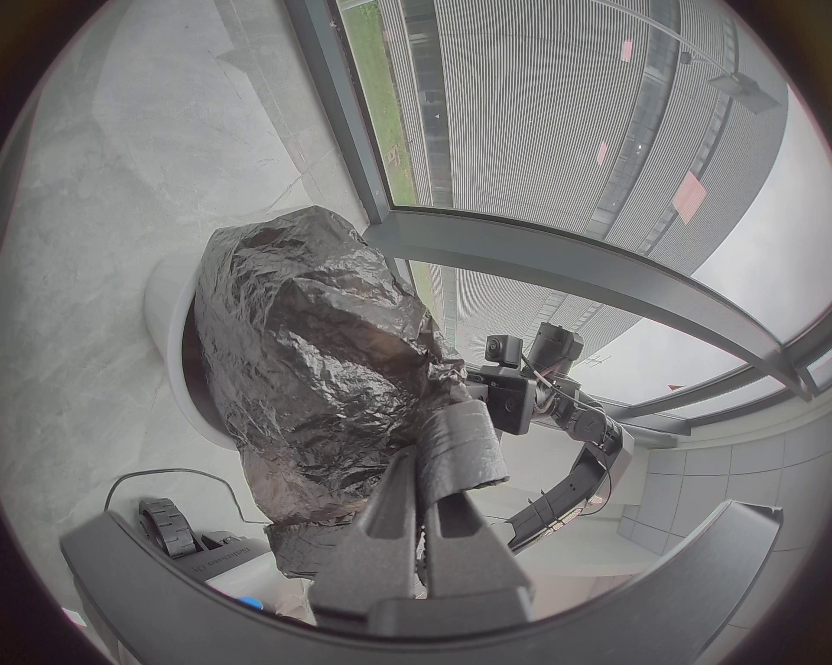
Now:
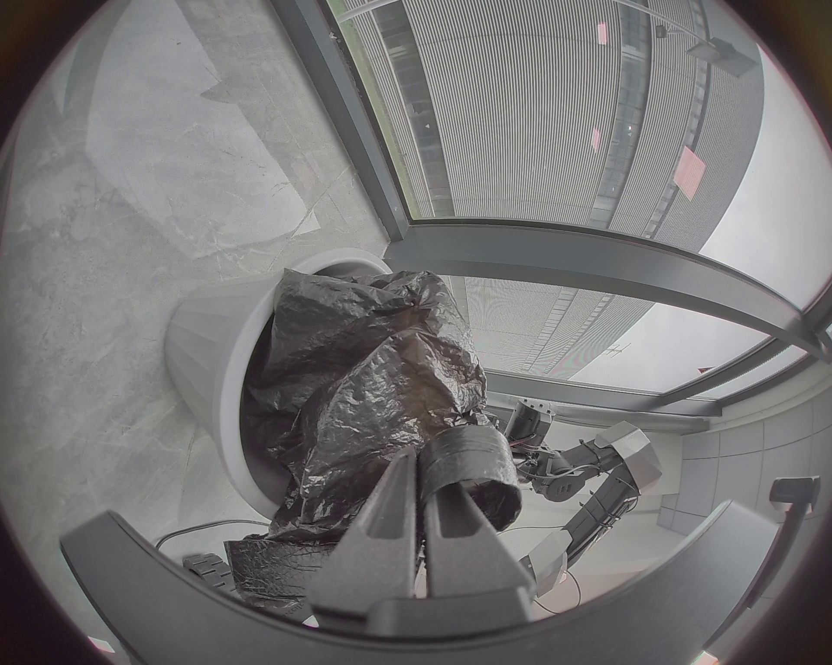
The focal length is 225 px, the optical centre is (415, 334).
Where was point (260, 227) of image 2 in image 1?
[240, 198]
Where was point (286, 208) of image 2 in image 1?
[267, 183]
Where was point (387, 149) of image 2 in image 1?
[375, 135]
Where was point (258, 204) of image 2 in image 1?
[240, 177]
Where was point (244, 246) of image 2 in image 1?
[223, 214]
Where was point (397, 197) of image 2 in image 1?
[381, 182]
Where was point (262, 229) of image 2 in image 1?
[242, 200]
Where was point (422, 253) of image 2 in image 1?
[399, 238]
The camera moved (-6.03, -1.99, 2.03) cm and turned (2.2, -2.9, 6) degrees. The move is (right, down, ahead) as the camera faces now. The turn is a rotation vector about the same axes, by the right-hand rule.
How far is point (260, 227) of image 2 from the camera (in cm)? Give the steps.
Same point in image 1: (240, 198)
Lens distortion: too large to triangulate
Depth by eye ≈ 27.1 cm
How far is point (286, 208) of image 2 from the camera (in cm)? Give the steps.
Same point in image 1: (267, 183)
Lens distortion: too large to triangulate
Depth by eye ≈ 30.4 cm
